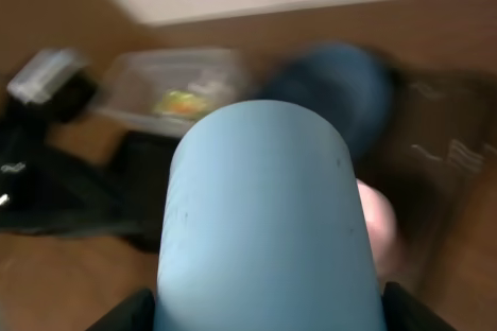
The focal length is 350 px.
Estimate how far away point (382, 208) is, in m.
0.289
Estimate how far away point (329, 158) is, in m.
0.107
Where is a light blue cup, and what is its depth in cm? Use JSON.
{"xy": [270, 308], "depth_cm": 7.6}
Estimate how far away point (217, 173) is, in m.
0.100
